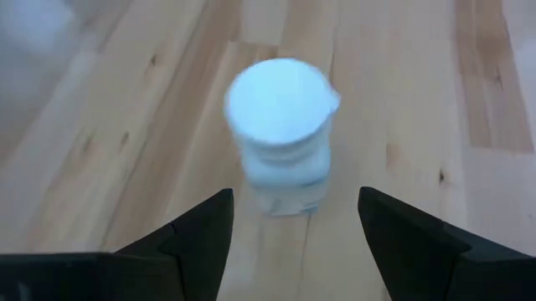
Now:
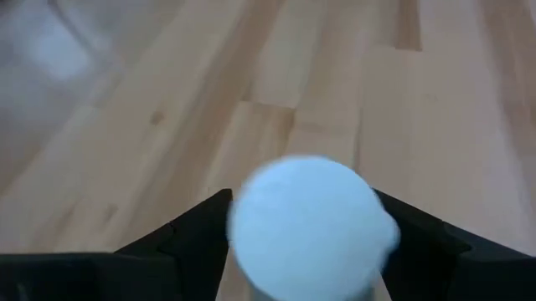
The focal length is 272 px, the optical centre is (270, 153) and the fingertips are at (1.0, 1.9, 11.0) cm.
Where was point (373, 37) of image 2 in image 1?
out of view
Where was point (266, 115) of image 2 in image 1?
[252, 53]
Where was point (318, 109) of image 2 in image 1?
[298, 45]
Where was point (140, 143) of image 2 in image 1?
[141, 82]
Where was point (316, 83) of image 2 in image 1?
[297, 21]
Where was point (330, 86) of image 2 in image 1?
[309, 24]
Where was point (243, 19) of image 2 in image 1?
out of view
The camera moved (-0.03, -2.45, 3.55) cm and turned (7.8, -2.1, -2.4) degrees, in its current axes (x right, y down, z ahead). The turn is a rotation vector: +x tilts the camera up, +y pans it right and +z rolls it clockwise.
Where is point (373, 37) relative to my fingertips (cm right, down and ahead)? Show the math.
In image 1: out of view, so can't triangulate
Depth by eye ≈ 23.5 cm
Right of the camera ≈ 9.0 cm
Down from the camera ≈ -10.2 cm
From the fingertips = (right, down, depth) - fingertips = (9.0, -10.2, 23.5) - (1.0, 1.9, 11.0) = (8.0, -12.1, 12.5) cm
Would closing now pinch that exact spot? no
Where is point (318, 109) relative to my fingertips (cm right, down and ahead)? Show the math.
In image 1: (298, 45)
Lens distortion: small
With the camera's turn undone = (298, 45) rotated by (-7.8, 2.1, 2.4) degrees = (310, 87)
Disparity in y = 87 - 109 = -22 px
Pixels from centre = 87 - 153 = -66 px
Depth = (focal length × move down - pixels from centre × move ahead) / disparity = (272 × (-2.45) - (-66) × 3.55) / (-22) = (-666.4 - (-234.3)) / (-22) = -432.1 / (-22) = 19.6 cm
Right of the camera = (x - centre x) × depth / focal length = (318 - 270) × 19.6 / 272 = 3.5 cm
Down from the camera = (y - centre y) × depth / focal length = (109 - 153) × 19.6 / 272 = -3.2 cm
From the fingertips = (right, down, depth) - fingertips = (3.5, -3.2, 19.6) - (1.0, 1.9, 11.0) = (2.5, -5.1, 8.6) cm
Would closing now pinch that exact spot? no
